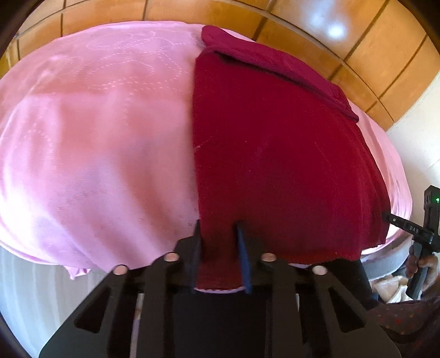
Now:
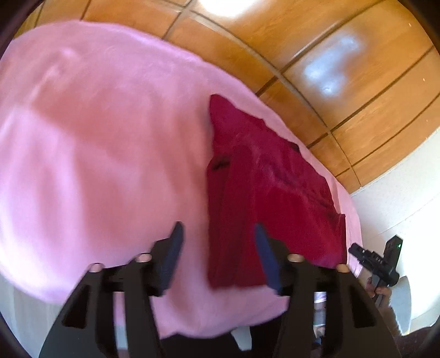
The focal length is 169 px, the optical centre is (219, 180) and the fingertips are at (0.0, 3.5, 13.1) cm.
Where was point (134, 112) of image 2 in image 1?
[117, 67]
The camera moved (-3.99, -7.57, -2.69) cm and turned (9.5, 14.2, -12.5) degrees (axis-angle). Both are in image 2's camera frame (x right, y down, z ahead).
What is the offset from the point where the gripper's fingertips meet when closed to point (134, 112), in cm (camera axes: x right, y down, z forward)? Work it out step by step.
Match in image 1: (117, 67)
Lens distortion: too large to triangulate
Depth ≈ 17.4 cm
Right of the camera ≈ -10.3 cm
Down from the camera ≈ -8.2 cm
Offset = (right, down, depth) − fingertips = (-10.3, -8.2, 17.4) − (0.0, 3.5, 13.1) = (-10.3, -11.7, 4.3) cm
Between the fingers? no
